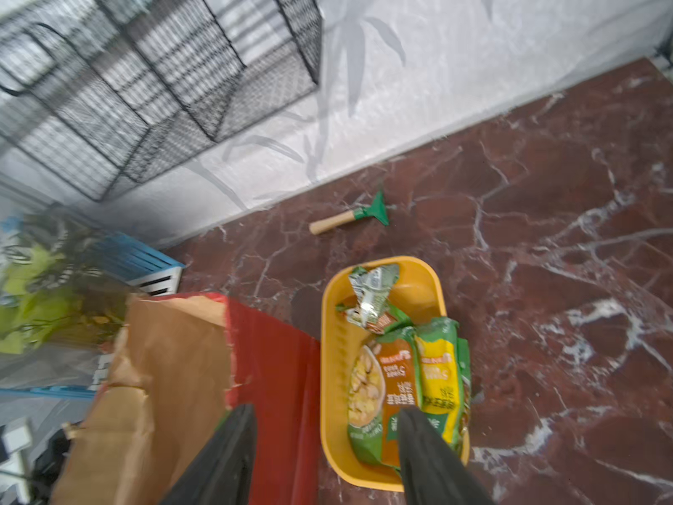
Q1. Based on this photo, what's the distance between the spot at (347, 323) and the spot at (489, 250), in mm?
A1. Close to 230mm.

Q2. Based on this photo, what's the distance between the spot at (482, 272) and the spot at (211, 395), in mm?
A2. Close to 397mm.

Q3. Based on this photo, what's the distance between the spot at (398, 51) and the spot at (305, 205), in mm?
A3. Close to 306mm.

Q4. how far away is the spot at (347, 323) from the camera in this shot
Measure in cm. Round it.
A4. 45cm.

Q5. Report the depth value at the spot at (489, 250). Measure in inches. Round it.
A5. About 16in.

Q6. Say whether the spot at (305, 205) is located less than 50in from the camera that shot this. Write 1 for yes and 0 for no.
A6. 1

